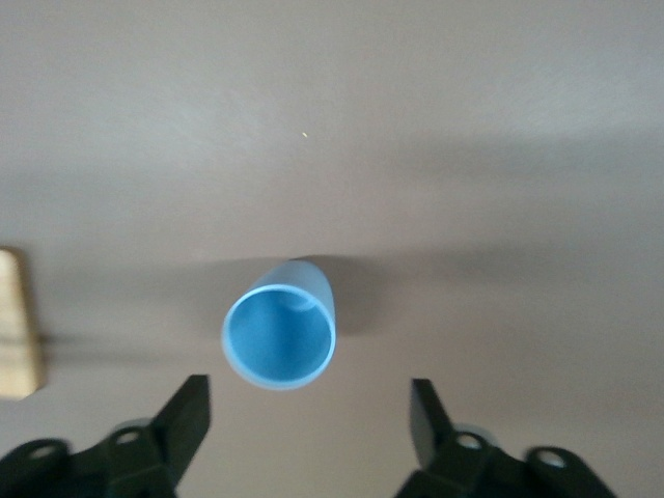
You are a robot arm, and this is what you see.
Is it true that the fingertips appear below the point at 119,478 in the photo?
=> No.
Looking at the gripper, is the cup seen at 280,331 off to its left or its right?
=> Going by the photo, left.
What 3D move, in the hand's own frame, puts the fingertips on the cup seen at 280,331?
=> Move the gripper 3.8 centimetres to the left, 2.3 centimetres down and 18.9 centimetres forward.
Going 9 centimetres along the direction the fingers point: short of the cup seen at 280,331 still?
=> yes
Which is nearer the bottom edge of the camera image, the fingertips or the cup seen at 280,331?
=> The fingertips are closer to the bottom edge than the cup seen at 280,331.
